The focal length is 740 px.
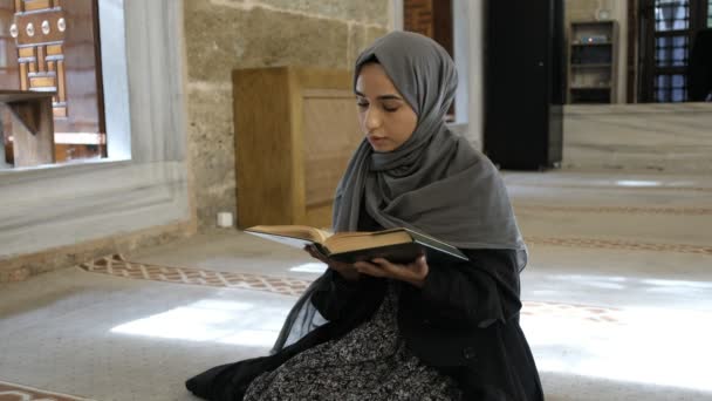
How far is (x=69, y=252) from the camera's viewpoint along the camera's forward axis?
11.2 ft

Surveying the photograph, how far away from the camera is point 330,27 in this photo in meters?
5.31

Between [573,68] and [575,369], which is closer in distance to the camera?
[575,369]

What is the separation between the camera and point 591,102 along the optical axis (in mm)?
12031

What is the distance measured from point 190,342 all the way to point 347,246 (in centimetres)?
125

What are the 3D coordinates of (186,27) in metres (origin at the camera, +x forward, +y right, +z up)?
(4.02, -0.92, 0.93)

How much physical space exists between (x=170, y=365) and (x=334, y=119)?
2.64m

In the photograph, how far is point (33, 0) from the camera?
4.97 meters

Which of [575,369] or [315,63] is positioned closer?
[575,369]

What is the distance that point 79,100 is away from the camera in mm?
4520

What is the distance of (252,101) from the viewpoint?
429 cm

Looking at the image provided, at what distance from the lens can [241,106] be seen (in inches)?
171

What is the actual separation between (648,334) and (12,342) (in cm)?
198

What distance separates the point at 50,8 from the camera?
480 cm

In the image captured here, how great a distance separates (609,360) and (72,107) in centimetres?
365

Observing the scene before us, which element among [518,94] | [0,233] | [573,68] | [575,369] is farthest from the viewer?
[573,68]

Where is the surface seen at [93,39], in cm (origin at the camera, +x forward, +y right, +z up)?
(422, -149, 91)

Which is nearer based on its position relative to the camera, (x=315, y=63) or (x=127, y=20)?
(x=127, y=20)

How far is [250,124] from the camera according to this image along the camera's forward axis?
4.31m

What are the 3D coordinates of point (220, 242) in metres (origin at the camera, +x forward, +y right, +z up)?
(4.01, -0.73, -0.22)

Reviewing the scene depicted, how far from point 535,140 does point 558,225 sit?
347cm

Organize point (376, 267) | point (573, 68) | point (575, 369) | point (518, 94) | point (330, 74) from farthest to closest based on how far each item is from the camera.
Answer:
point (573, 68) → point (518, 94) → point (330, 74) → point (575, 369) → point (376, 267)

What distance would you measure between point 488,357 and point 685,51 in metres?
12.3
